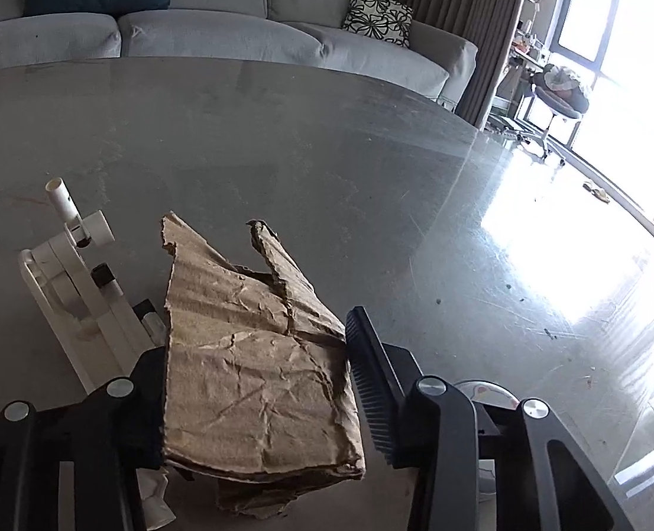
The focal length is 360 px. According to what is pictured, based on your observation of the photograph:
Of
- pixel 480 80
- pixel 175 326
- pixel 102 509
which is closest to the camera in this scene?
pixel 102 509

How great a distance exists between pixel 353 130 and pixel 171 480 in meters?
0.35

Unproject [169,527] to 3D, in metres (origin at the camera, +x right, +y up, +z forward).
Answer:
(-0.043, -0.081, 0.082)

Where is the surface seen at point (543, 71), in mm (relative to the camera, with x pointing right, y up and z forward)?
(1878, 1532, 2329)

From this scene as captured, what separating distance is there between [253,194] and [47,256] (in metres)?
0.14

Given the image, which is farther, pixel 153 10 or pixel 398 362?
pixel 153 10

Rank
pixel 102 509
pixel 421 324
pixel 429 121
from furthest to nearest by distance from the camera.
pixel 429 121 > pixel 421 324 > pixel 102 509

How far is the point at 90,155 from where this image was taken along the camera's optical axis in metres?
0.21

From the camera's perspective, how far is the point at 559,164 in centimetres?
250.0

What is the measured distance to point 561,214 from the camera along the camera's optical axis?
1.251 ft

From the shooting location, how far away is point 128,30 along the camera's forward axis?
2.558 feet

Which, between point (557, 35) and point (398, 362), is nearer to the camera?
point (398, 362)

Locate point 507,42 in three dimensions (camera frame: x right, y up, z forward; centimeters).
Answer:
(98.1, 110.4, 145.5)

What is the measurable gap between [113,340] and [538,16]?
13.008ft

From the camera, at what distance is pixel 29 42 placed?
0.59 metres

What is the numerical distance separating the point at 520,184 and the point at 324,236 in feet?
1.07

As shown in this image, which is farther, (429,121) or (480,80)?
(480,80)

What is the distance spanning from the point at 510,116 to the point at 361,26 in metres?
2.07

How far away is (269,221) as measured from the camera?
0.21 m

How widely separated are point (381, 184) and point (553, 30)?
3809mm

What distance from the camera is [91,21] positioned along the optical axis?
0.73m

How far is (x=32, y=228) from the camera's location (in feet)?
0.47

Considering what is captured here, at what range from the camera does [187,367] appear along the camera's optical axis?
0.230 feet
